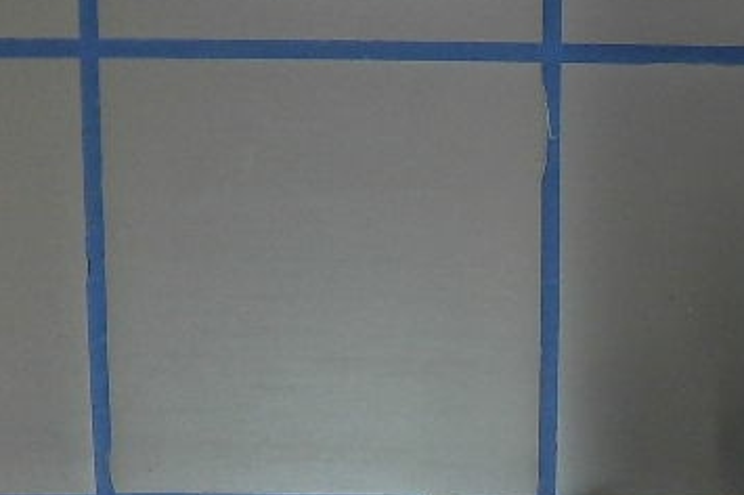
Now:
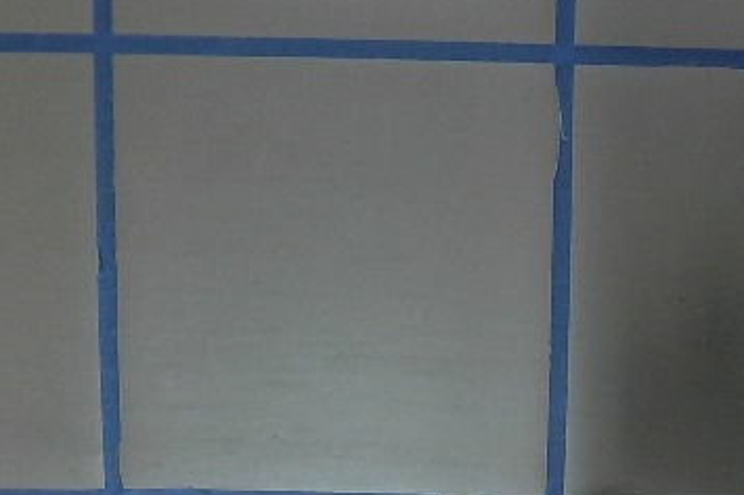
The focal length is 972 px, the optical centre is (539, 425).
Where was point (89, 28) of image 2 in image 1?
[74, 32]
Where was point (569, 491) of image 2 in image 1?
[560, 492]
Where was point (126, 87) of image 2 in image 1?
[113, 91]
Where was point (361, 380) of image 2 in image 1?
[351, 383]
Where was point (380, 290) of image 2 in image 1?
[369, 292]
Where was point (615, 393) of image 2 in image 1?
[606, 393]
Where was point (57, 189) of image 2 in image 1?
[45, 195]
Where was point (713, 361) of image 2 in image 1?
[704, 360]
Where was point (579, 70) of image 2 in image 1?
[566, 69]
